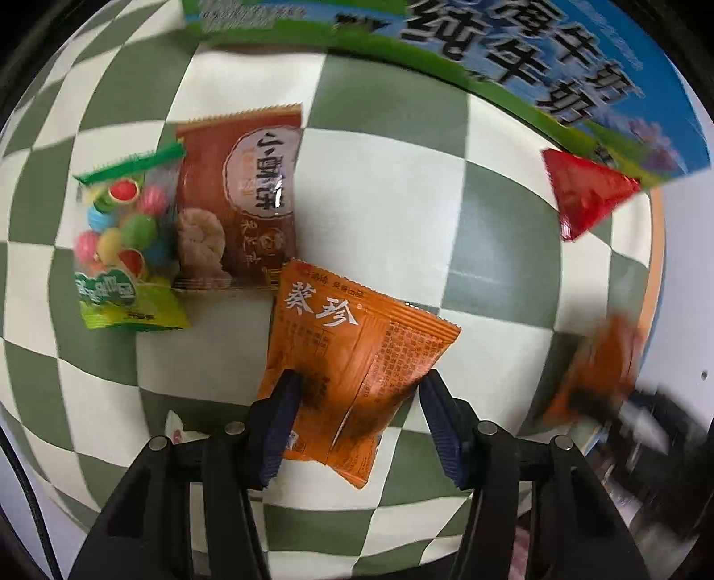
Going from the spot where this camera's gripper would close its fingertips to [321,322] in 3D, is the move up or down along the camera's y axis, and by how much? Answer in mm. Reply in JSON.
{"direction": "up", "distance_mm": 28}

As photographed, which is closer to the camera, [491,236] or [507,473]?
[507,473]

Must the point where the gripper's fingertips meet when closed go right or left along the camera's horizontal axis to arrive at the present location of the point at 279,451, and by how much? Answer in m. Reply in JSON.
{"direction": "left", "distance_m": 0.025}

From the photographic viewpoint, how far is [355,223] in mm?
106

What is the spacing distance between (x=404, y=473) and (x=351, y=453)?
4.9 centimetres

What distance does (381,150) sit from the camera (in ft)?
0.335

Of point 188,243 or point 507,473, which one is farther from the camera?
point 188,243

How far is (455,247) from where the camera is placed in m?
0.112

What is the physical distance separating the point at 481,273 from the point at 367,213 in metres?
0.058

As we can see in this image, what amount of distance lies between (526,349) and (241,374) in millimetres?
142

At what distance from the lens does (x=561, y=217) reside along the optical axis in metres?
0.119

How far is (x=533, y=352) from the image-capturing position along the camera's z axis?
12.5cm

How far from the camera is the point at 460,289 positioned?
11.6cm

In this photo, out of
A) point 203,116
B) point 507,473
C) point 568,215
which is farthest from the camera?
point 568,215

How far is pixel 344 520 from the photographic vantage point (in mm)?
137

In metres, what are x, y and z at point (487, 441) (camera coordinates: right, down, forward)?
(0.036, 0.039, 0.064)

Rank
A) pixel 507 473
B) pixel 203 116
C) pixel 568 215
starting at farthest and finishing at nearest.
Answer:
1. pixel 568 215
2. pixel 203 116
3. pixel 507 473

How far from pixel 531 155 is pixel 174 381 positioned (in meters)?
0.216

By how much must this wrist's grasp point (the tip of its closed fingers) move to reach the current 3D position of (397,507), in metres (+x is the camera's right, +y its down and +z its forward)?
(0.024, 0.097, 0.010)

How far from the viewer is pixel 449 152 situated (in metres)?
0.105

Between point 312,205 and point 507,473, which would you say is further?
point 312,205

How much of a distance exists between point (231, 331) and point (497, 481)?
0.110m

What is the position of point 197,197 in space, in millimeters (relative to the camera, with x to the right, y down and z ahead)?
(-66, -43, 91)

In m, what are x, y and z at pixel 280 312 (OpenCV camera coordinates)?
(-0.031, 0.004, 0.101)

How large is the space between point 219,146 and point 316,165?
44 mm

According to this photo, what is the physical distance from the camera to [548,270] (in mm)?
120

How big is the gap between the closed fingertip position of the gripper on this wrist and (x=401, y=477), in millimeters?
72
